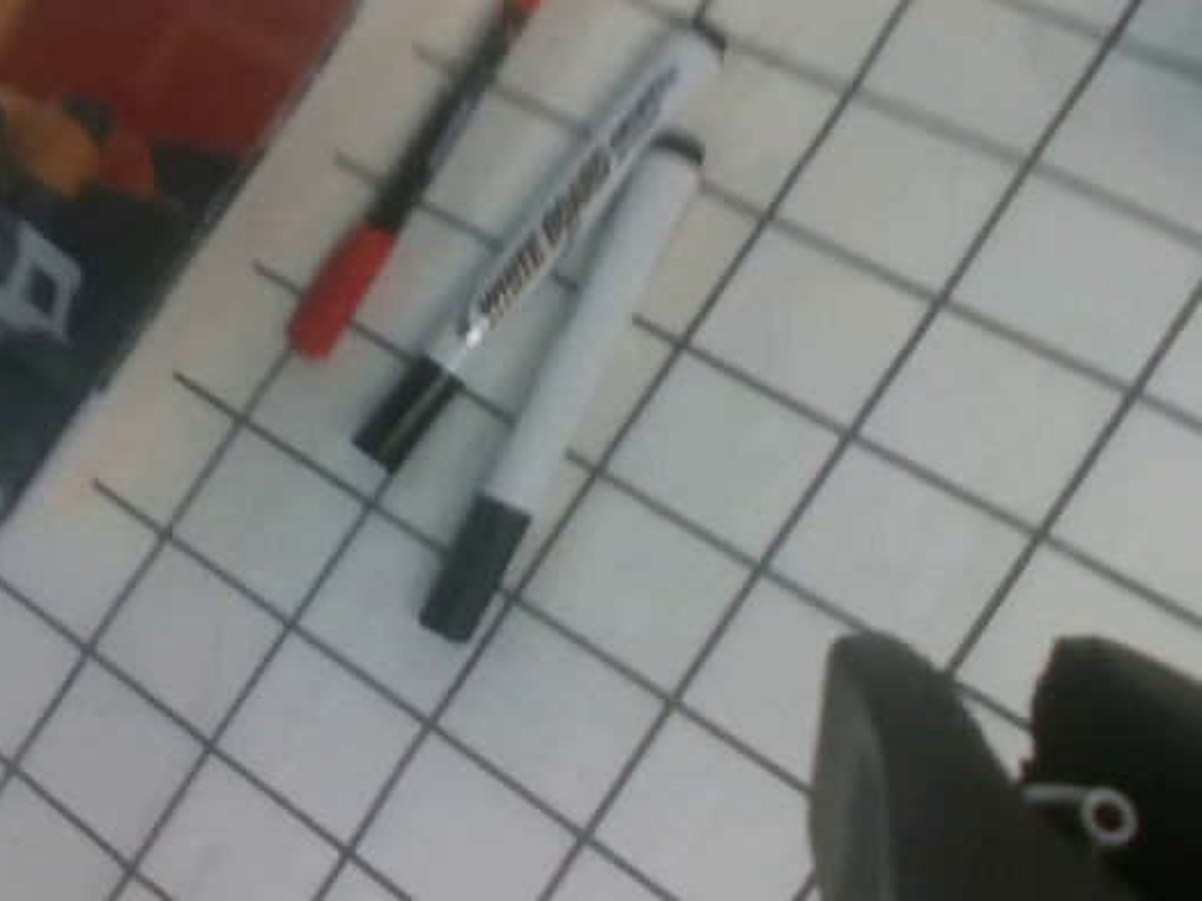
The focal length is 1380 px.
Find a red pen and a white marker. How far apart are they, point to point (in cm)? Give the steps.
Red pen: pixel (341, 286), depth ≈ 37.9 cm
White marker: pixel (637, 230), depth ≈ 35.1 cm
Gap across the image ≈ 7.8 cm
Depth gap = 37.9 - 35.1 = 2.8 cm
Total distance = √(gap across the image² + depth gap²) = √(7.8² + 2.8²) = 8.3 cm
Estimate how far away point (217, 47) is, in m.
0.377
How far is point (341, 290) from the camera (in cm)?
37.9
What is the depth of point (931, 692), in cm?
10.3
